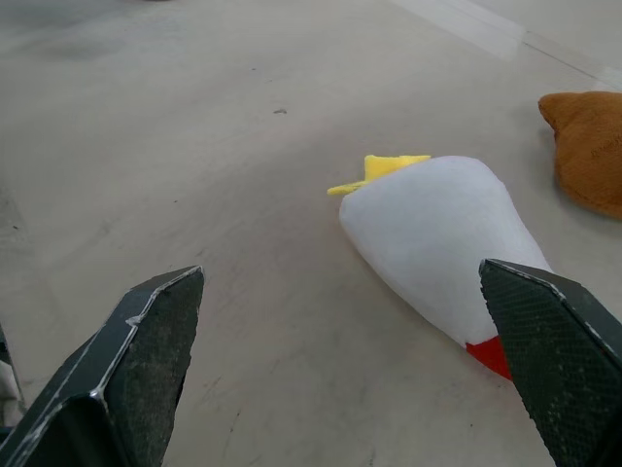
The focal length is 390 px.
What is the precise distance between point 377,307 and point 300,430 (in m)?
0.057

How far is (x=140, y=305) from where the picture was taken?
7.1 cm

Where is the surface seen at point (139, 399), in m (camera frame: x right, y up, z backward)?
(-0.028, -0.028, -0.064)

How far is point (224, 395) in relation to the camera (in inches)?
5.62

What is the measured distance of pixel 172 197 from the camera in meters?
0.204

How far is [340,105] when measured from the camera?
249mm

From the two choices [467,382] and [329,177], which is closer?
[467,382]

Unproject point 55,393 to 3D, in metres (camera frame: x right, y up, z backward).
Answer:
(-0.037, -0.023, -0.056)

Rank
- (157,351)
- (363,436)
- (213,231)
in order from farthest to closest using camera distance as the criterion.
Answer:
(213,231) → (363,436) → (157,351)

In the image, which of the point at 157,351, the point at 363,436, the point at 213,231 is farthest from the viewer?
the point at 213,231

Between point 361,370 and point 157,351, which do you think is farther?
point 361,370

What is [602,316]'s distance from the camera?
0.066 m

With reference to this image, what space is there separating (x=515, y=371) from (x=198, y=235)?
5.78 inches

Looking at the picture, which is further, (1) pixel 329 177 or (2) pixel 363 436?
(1) pixel 329 177

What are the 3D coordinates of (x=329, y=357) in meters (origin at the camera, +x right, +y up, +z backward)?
(0.010, -0.049, -0.151)

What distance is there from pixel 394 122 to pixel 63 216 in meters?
0.196

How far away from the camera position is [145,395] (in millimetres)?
66

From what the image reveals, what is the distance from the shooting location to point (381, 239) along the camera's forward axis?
0.158 meters

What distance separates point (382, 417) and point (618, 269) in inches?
5.16

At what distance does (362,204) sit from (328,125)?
0.301 feet

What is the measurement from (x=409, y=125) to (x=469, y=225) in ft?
0.375

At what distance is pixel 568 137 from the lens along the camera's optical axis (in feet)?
0.662

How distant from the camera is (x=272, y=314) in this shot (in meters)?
0.163
